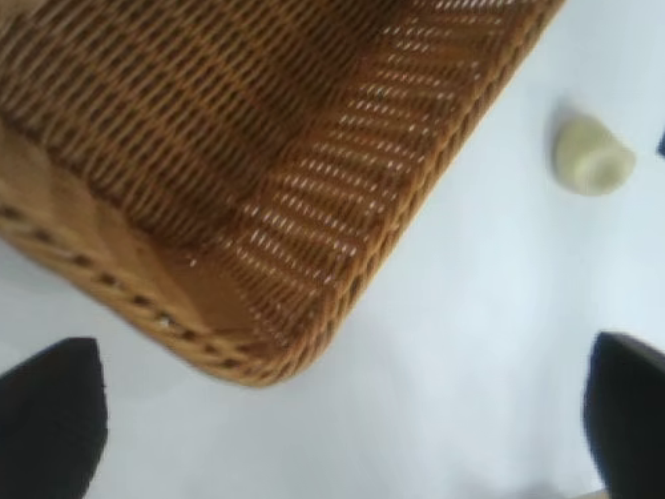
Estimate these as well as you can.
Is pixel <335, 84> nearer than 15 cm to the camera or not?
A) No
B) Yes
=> A
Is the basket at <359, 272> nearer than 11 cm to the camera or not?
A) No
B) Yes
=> A
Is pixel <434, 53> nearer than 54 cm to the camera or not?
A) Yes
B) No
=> A
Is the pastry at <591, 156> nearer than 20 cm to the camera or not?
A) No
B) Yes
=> A
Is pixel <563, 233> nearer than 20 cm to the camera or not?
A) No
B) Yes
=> A
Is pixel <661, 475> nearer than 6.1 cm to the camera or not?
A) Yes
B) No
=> B
